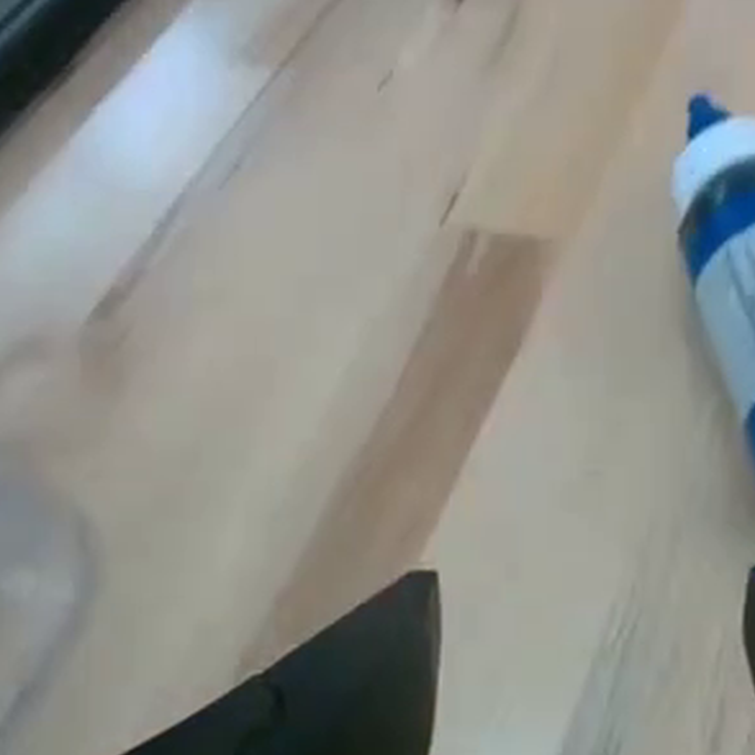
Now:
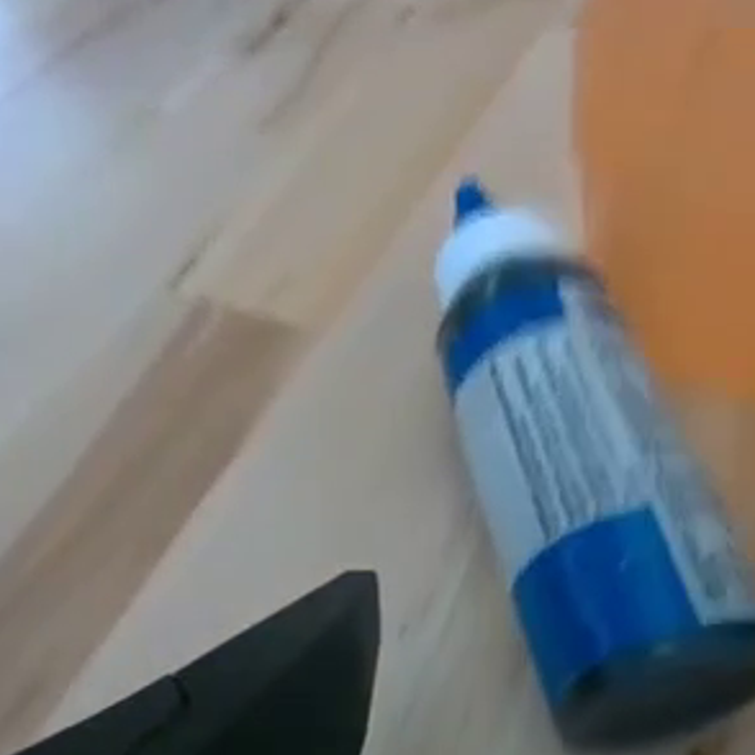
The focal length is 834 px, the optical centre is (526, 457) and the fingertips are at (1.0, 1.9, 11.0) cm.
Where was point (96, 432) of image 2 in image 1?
[413, 343]
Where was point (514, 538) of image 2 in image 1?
[749, 384]
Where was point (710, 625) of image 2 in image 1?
out of view
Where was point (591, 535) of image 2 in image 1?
out of view
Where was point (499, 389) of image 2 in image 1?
[733, 272]
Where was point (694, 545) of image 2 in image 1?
out of view
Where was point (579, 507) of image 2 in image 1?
out of view
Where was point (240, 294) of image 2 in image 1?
[498, 218]
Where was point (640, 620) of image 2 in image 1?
out of view
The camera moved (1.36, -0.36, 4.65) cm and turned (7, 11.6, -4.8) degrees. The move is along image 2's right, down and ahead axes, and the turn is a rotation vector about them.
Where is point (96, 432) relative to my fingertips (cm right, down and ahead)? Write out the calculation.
In image 1: (413, 343)
Lens distortion: small
Corrected for the turn = (413, 343) rotated by (-7, -11.6, 4.8) degrees = (242, 426)
Disparity in x = 242 − 96 = 146 px
Pixels from centre = 242 − 526 = -284 px
Depth = (focal length × move right − pixels from centre × move ahead) / disparity = (834 × 1.36 − (-284) × 4.65) / 146 = (1134.24 − (-1320.6)) / 146 = 2454.84 / 146 = 16.8 cm
Right of the camera = (x − centre x) × depth / focal length = (96 − 526) × 16.8 / 834 = -8.7 cm
Down from the camera = (y − centre y) × depth / focal length = (432 − 457) × 16.8 / 834 = -0.5 cm
Offset = (right, down, depth) − fingertips = (-8.7, -0.5, 16.8) − (1.0, 1.9, 11.0) = (-9.7, -2.4, 5.8) cm
Is that point where the fingertips would close? no
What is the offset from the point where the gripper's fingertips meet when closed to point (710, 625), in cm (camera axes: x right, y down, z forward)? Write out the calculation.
In image 1: out of view, so can't triangulate
Estimated depth ≈ 10.4 cm
Right of the camera = (x − centre x) × depth / focal length = (710 − 526) × 10.4 / 834 = 2.3 cm
Down from the camera = (y − centre y) × depth / focal length = (625 − 457) × 10.4 / 834 = 2.1 cm
Offset = (right, down, depth) − fingertips = (2.3, 2.1, 10.4) − (1.0, 1.9, 11.0) = (1.3, 0.2, -0.6) cm
Is that point where the fingertips would close? yes
